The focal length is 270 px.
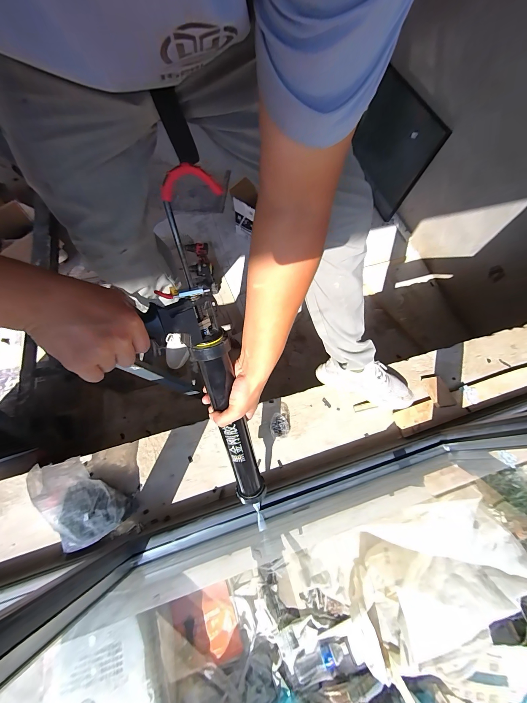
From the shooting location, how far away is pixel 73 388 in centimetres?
162.9

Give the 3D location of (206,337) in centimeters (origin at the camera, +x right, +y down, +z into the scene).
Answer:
(-8.3, -2.0, 39.8)

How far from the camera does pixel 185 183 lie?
222.2 cm

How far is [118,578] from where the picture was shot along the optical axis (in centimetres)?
54.5

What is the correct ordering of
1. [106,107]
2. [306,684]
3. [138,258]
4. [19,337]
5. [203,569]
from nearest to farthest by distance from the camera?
1. [106,107]
2. [138,258]
3. [203,569]
4. [306,684]
5. [19,337]

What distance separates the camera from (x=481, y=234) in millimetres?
1621

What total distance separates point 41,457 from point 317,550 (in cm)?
135.6

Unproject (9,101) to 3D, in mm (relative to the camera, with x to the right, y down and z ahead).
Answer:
(-328, -322, 353)

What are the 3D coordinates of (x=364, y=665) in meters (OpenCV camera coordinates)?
(0.408, 1.272, 1.111)

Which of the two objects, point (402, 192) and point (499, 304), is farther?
point (402, 192)

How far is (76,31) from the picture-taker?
0.18 meters

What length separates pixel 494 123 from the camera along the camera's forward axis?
1.45m

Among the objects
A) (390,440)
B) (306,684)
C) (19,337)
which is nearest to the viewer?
(390,440)

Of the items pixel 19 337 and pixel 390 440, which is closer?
pixel 390 440

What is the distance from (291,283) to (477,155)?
2022 mm

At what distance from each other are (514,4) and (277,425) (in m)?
2.14

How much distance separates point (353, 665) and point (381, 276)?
6.838 ft

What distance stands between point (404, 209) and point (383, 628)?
2.49 meters

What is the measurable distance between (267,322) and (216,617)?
1508 millimetres

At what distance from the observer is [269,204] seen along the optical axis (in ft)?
1.02

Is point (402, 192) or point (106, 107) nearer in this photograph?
point (106, 107)

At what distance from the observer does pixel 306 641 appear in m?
1.15

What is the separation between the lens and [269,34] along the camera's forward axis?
17.7 cm
